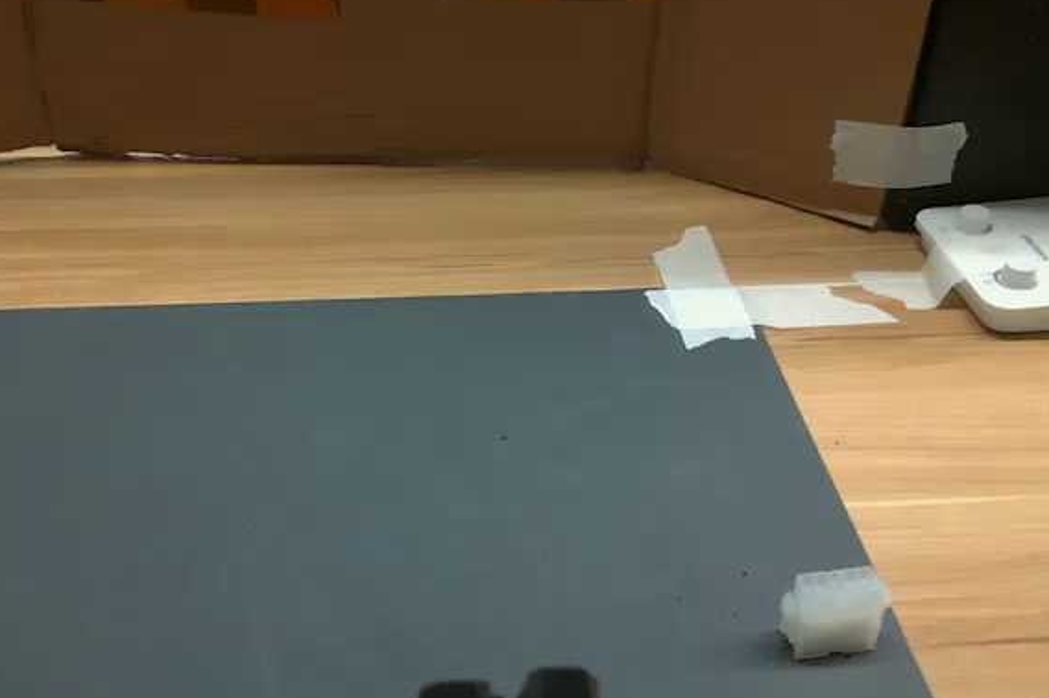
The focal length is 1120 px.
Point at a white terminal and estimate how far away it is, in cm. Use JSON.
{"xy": [835, 608], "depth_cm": 32.2}
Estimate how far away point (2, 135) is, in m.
0.576
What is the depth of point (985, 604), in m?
0.349
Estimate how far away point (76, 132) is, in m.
0.580
